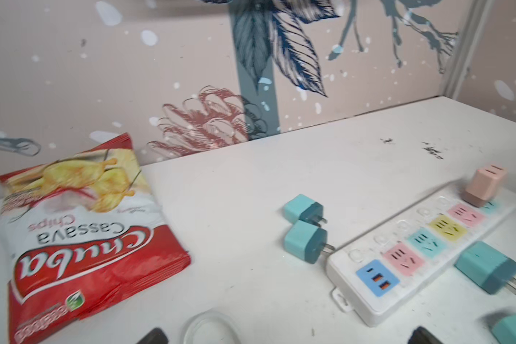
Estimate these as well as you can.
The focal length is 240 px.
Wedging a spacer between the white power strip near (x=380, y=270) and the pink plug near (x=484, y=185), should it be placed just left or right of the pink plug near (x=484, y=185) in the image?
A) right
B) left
B
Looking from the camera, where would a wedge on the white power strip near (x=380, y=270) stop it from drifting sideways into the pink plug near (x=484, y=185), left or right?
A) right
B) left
A
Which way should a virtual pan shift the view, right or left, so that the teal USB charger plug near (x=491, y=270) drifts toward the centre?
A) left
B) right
B
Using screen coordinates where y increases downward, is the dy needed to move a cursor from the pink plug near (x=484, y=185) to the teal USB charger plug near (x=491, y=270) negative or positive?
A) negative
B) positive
B
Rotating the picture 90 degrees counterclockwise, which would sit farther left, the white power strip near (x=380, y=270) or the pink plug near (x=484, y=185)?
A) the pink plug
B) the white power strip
A
